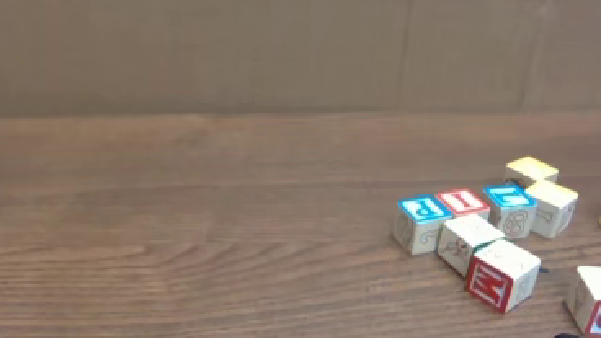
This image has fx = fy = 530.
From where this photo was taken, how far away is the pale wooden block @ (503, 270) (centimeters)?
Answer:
32.9 cm
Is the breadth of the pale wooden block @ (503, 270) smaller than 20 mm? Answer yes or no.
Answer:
no
